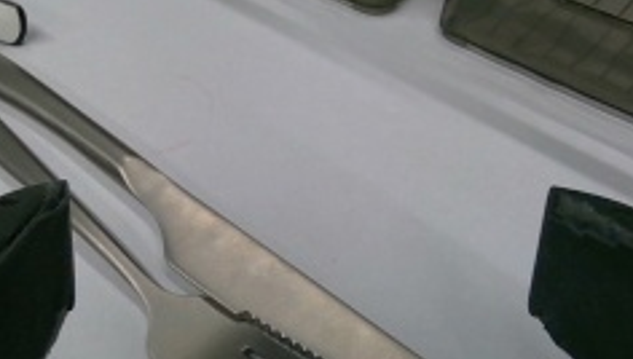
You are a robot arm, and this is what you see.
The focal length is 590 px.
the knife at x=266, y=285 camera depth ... 0.15 metres
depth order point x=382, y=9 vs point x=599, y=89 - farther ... point x=382, y=9
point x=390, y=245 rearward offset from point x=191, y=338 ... 0.02 metres
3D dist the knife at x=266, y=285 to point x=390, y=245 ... 0.04 metres
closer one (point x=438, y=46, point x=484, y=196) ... point x=484, y=196
